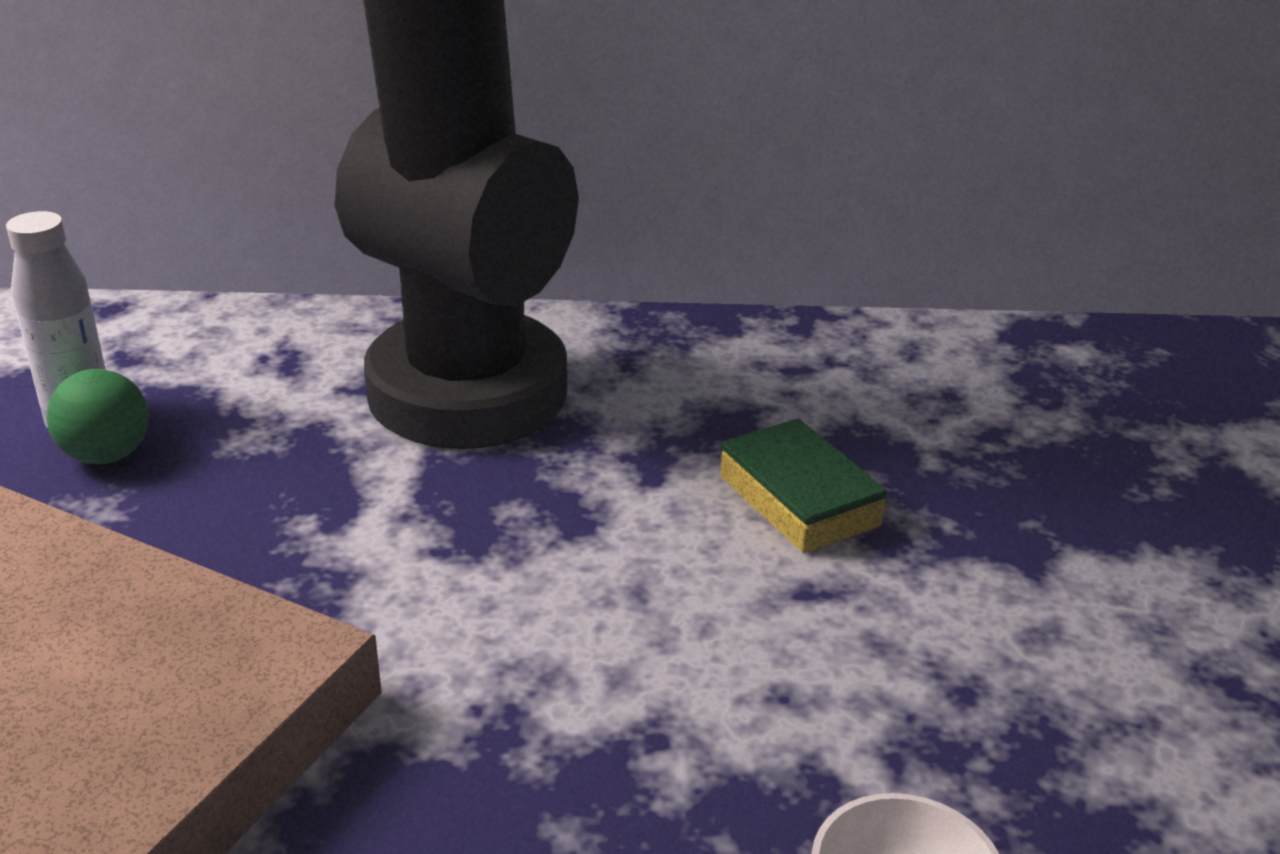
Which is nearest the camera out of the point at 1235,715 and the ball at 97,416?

The point at 1235,715.

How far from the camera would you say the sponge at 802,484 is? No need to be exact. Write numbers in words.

Seventy-eight centimetres.

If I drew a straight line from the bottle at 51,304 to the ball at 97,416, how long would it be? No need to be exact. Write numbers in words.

Seven centimetres.

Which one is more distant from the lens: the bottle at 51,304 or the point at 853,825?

The bottle at 51,304.

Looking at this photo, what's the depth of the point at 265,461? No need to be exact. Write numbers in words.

Eighty-three centimetres.

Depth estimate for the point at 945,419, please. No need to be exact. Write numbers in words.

Eighty-nine centimetres.

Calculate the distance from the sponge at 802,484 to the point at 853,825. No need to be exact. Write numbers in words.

Twenty-four centimetres.

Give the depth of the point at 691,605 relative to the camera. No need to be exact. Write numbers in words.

Seventy-three centimetres.

